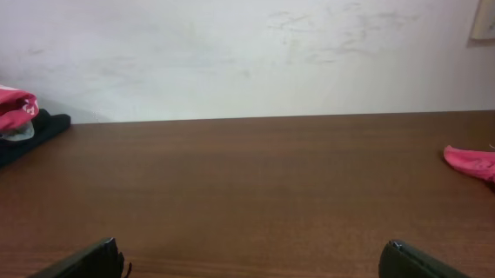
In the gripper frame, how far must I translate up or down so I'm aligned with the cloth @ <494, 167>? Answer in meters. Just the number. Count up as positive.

-0.101

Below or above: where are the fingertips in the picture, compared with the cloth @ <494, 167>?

below

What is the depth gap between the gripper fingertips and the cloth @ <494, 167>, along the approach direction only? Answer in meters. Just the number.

0.251

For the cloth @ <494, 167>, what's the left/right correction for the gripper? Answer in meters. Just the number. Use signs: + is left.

-0.316

